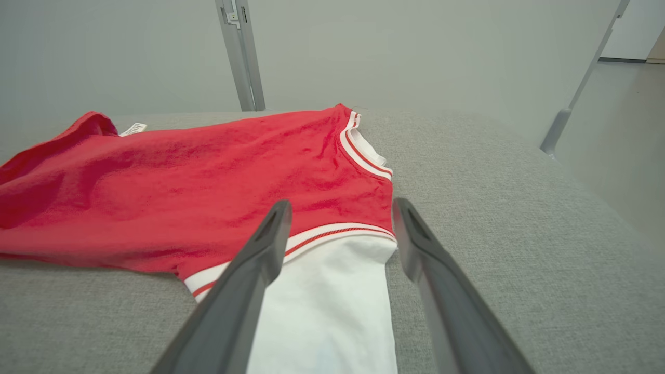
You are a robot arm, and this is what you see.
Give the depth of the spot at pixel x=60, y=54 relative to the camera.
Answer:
Its depth is about 0.651 m.
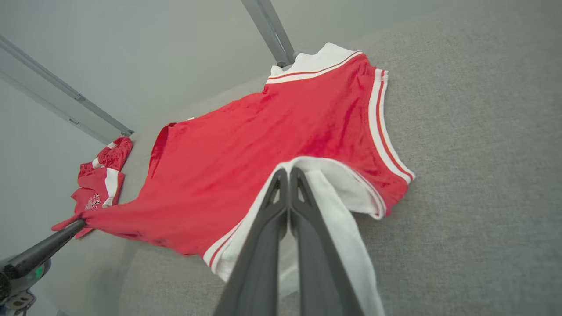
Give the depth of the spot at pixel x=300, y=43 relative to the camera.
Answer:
Its depth is about 0.708 m.
